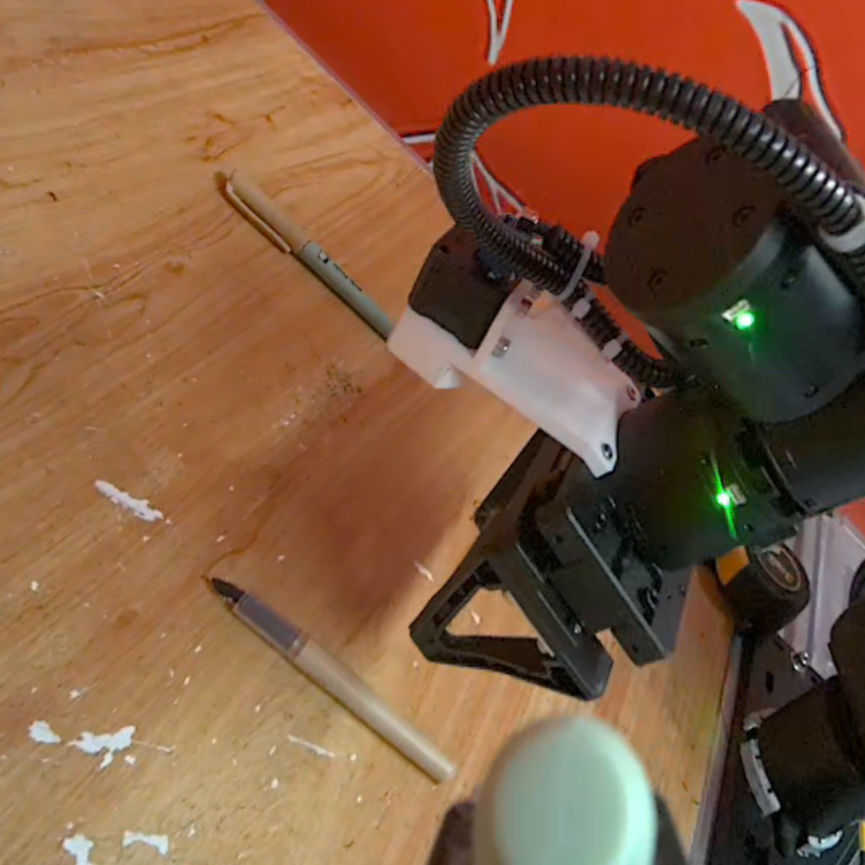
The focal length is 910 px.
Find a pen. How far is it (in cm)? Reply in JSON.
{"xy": [343, 684], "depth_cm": 36.6}
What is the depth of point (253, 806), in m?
0.322
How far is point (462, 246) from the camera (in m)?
0.320
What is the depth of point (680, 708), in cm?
49.6
